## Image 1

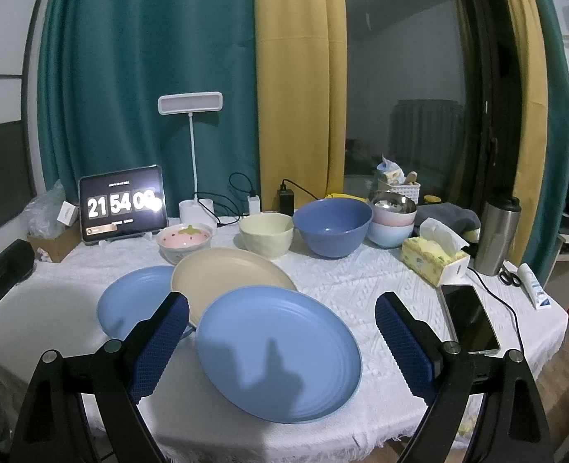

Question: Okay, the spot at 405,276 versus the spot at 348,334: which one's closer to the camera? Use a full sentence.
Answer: Of the spot at 405,276 and the spot at 348,334, the one in front from the camera's view is the spot at 348,334.

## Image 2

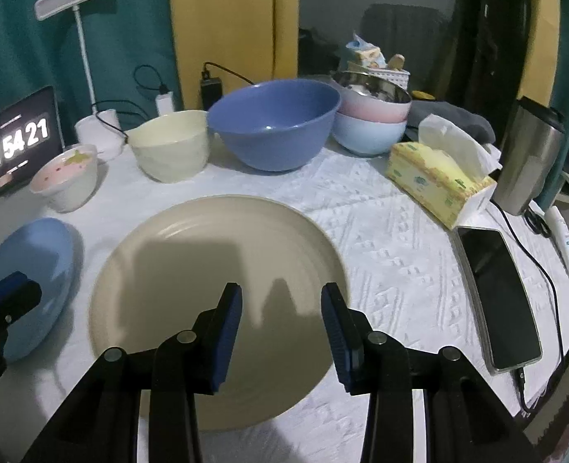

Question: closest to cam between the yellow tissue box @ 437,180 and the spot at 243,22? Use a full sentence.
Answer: Checking the yellow tissue box @ 437,180 against the spot at 243,22, the one with less depth is the yellow tissue box @ 437,180.

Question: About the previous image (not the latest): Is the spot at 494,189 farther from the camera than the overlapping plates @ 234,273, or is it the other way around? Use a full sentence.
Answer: Between the spot at 494,189 and the overlapping plates @ 234,273, the one lying at greater depth is the spot at 494,189.

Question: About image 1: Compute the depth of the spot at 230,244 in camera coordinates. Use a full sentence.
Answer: The spot at 230,244 lies at roughly 58.6 centimetres from the camera.

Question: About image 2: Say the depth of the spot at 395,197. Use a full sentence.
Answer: The estimated depth of the spot at 395,197 from the camera is 28.7 centimetres.

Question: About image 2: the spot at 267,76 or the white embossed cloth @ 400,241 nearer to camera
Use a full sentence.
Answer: Comparing the spot at 267,76 with the white embossed cloth @ 400,241, the nearer to the camera is the white embossed cloth @ 400,241.

